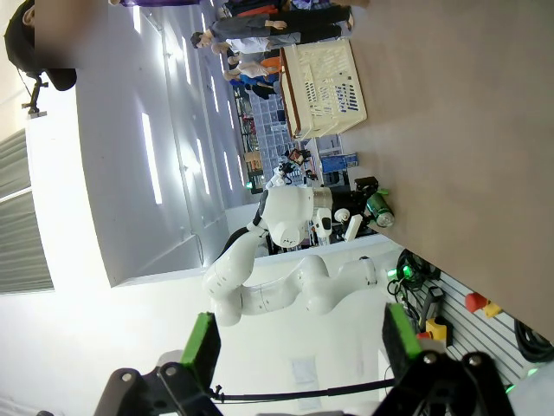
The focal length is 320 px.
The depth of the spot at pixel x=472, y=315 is 595 millimeters.
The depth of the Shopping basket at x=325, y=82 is 774 millimeters.
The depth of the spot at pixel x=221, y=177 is 5493 millimeters.
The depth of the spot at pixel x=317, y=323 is 1892 millimeters.
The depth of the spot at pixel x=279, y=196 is 723 millimeters.
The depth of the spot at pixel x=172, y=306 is 1939 millimeters.
